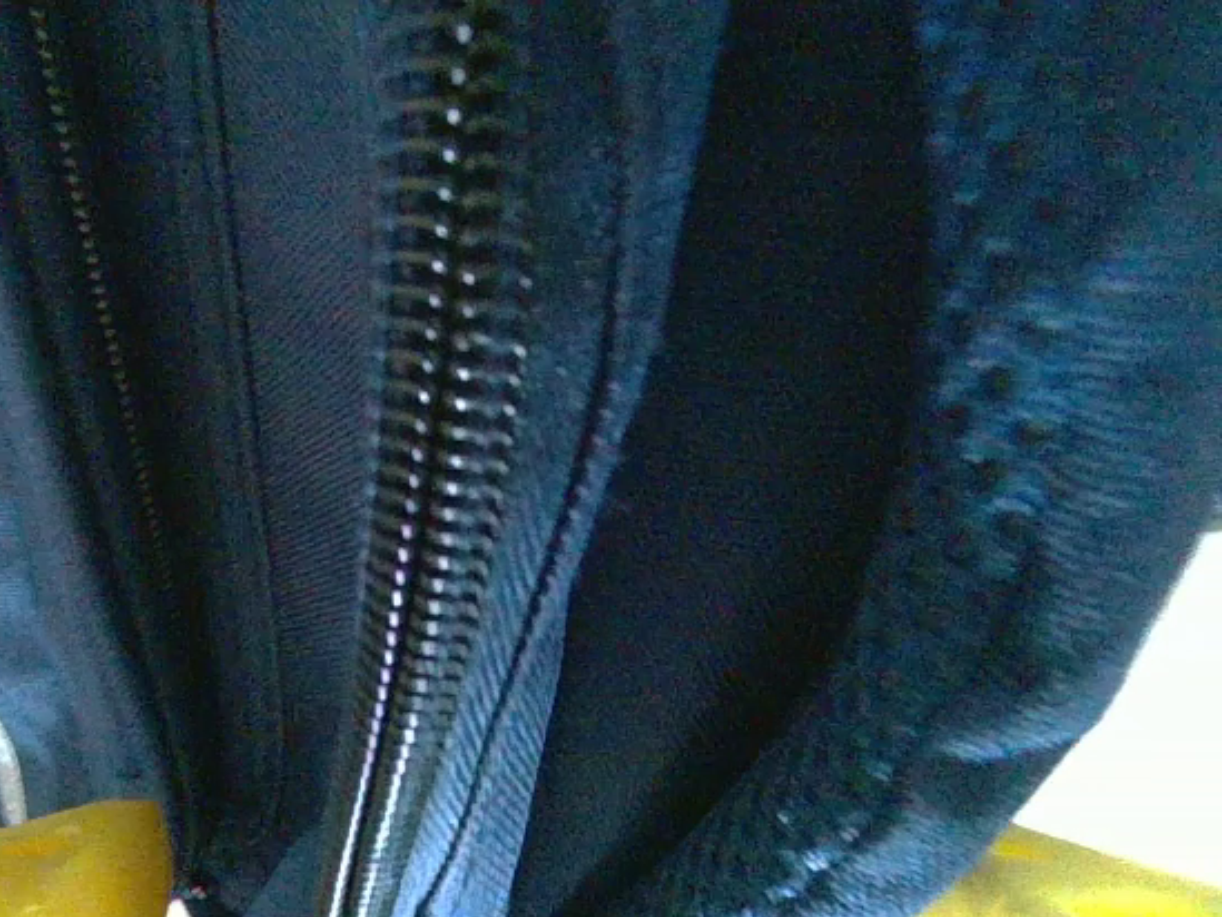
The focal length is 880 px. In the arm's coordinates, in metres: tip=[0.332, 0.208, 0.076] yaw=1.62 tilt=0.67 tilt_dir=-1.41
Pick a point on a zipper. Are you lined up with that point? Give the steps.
Zipper: pixel (452, 257)
Spot straight below the gripper: (517, 847)
Offset right in the picture ~ -0.002 m
Offset up in the picture ~ 0.062 m
Picture right, in the arm's axes = (cos(yaw), sin(yaw)) = (cos(1.62), sin(1.62)) = (-0.049, 0.999)
Picture up, in the arm's axes = (-sin(yaw), cos(yaw)) = (-0.999, -0.049)
Move = offset right * picture right + offset up * picture up = -0.002 * (-0.049, 0.999) + 0.062 * (-0.999, -0.049) = (-0.062, -0.005) m
Goal = tip + move = (0.332, 0.208) + (-0.062, -0.005) = (0.270, 0.203) m
Distance to move = sqrt((-0.062)**2 + (-0.005)**2) = 0.062 m
Lined up (within 0.02 m)? 0.062 >= 0.02, so no
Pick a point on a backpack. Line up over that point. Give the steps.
Backpack: pixel (586, 468)
Spot straight below the gripper: (517, 847)
Offset right in the picture ~ 0.004 m
Offset up in the picture ~ 0.046 m
Picture right, in the arm's axes = (cos(yaw), sin(yaw)) = (cos(1.62), sin(1.62)) = (-0.049, 0.999)
Picture up, in the arm's axes = (-sin(yaw), cos(yaw)) = (-0.999, -0.049)
Move = offset right * picture right + offset up * picture up = 0.004 * (-0.049, 0.999) + 0.046 * (-0.999, -0.049) = (-0.046, 0.002) m
Goal = tip + move = (0.332, 0.208) + (-0.046, 0.002) = (0.286, 0.210) m
Distance to move = sqrt((-0.046)**2 + 0.002**2) = 0.046 m
Lined up before moving (within 0.02 m)? 0.046 >= 0.02, so no
